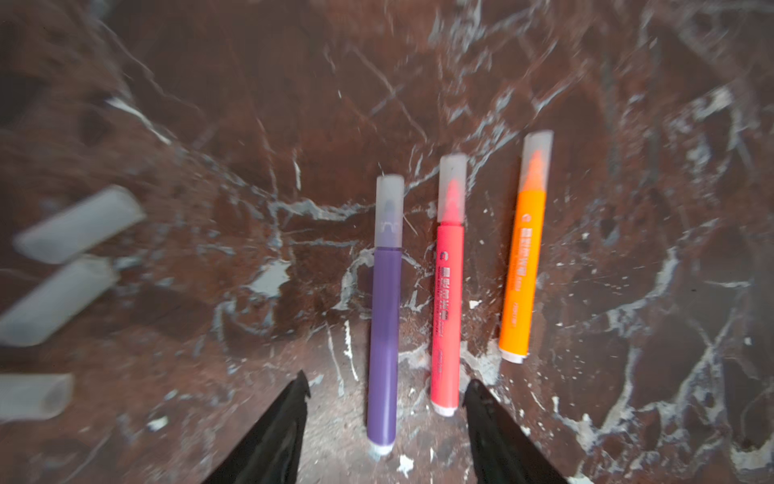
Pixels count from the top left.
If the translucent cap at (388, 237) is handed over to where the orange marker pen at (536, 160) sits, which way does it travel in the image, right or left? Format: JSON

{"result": "right"}

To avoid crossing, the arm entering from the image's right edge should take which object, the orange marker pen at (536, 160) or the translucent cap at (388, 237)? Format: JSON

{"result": "the orange marker pen"}

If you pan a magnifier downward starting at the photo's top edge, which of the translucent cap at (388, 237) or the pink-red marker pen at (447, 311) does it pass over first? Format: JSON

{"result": "the translucent cap"}

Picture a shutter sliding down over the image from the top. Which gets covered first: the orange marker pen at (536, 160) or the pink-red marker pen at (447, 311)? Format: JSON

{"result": "the orange marker pen"}

